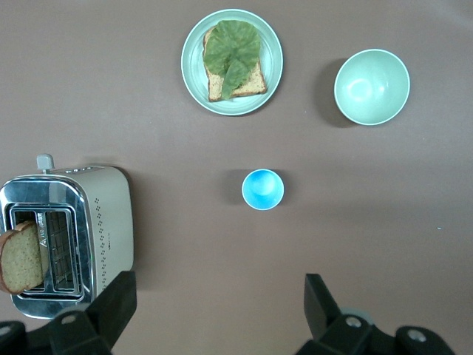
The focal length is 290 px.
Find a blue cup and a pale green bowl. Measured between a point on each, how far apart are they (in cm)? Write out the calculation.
Blue cup: pixel (263, 186), depth: about 60.4 cm
Pale green bowl: pixel (372, 81), depth: about 56.1 cm
Gap across the image: about 29.6 cm
Depth gap = 60.4 - 56.1 = 4.3 cm
Total distance = sqrt(gap across the image^2 + depth gap^2) = sqrt(29.6^2 + 4.3^2) = 29.9 cm
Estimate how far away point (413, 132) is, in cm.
57.7
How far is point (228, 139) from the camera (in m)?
0.603
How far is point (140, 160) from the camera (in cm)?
62.0
